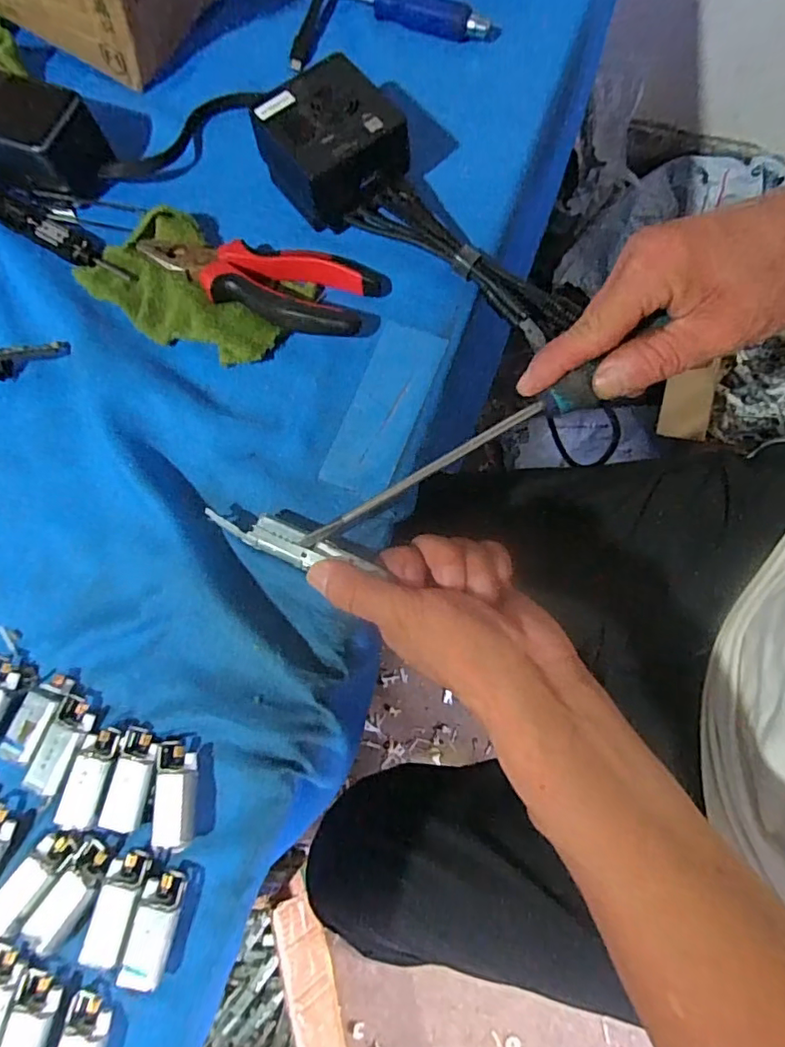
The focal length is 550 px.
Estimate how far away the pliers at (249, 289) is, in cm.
34.9
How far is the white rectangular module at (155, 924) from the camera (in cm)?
26.0
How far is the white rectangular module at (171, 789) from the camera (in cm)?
27.6
